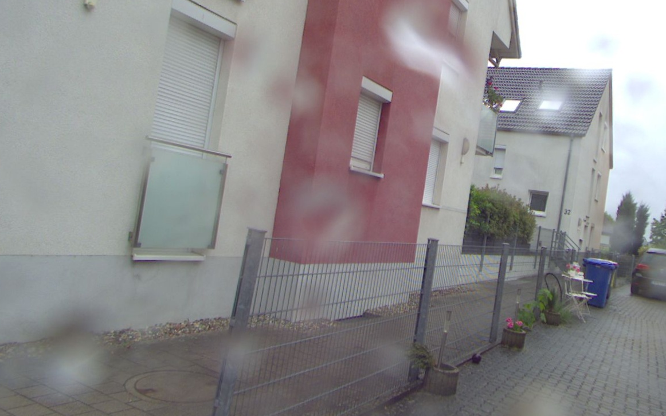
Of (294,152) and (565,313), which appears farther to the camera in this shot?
(565,313)

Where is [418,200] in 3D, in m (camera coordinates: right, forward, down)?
(1.51, 9.78, -0.12)

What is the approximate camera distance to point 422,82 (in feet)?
30.5

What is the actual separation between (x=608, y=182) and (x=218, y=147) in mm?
30576

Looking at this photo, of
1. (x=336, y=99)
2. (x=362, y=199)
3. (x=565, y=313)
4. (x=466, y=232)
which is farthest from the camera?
(x=466, y=232)

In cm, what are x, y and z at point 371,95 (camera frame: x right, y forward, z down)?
(57, 819, -157)

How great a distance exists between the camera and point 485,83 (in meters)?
13.2

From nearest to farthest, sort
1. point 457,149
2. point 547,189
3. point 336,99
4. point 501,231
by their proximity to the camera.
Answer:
point 336,99
point 457,149
point 501,231
point 547,189

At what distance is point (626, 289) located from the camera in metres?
17.7

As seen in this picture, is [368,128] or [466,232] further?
[466,232]

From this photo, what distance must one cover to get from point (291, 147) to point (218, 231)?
4.88 feet

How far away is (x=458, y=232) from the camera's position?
42.3ft

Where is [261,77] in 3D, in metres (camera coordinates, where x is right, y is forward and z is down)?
(-0.84, 6.97, -1.51)

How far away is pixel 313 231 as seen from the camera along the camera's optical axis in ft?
24.1

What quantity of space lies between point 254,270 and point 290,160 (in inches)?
55.8

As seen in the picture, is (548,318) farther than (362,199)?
Yes

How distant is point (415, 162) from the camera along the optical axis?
951cm

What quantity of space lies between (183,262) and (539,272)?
5.85 meters

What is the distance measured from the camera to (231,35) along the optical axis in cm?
651

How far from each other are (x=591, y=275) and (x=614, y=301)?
263cm

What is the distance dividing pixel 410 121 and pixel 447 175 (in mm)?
3122

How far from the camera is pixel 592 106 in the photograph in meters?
25.4

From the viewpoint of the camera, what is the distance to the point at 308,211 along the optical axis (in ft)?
23.8
